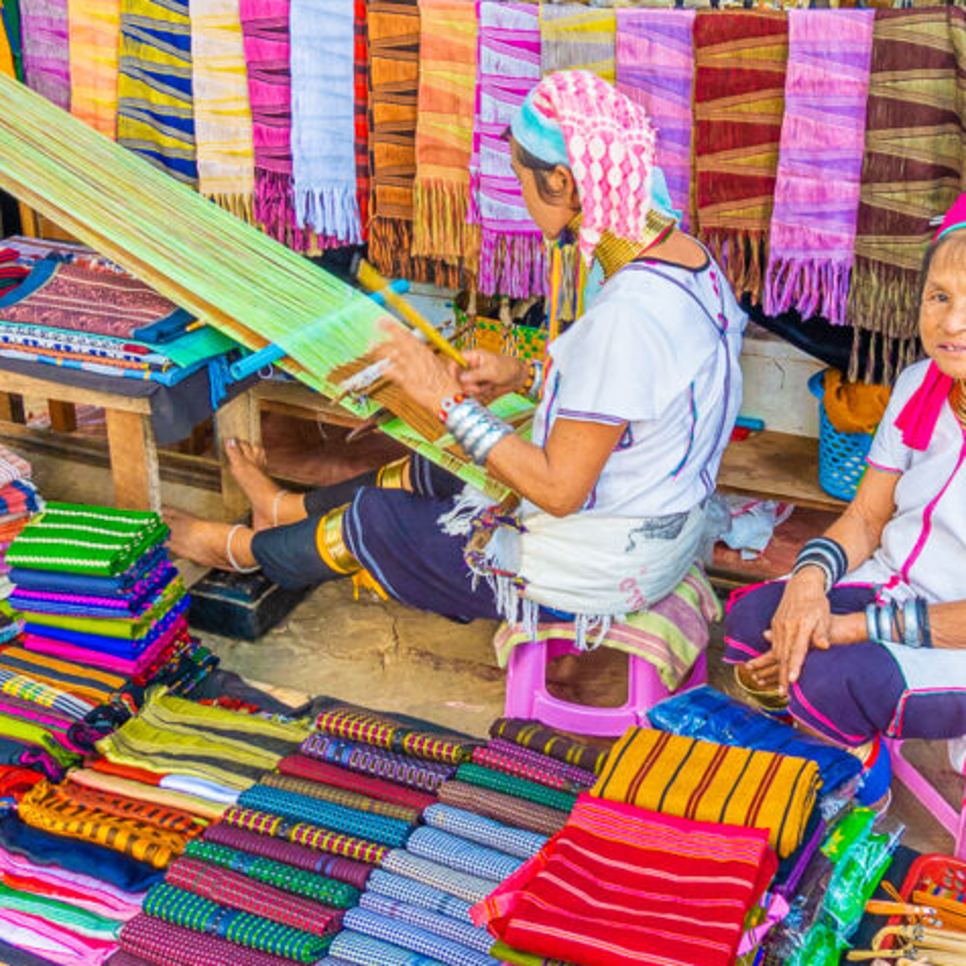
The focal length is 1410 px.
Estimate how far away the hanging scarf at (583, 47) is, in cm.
322.9
